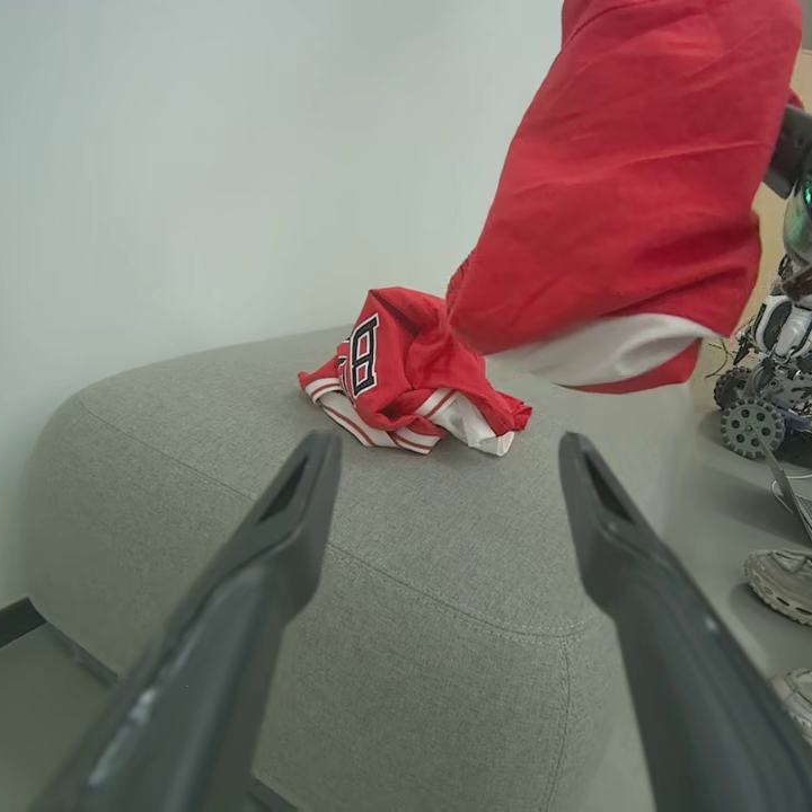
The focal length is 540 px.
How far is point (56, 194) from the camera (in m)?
0.458
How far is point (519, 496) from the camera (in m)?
0.453
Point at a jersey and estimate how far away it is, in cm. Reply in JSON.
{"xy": [400, 378], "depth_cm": 45.2}
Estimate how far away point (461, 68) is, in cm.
86.1
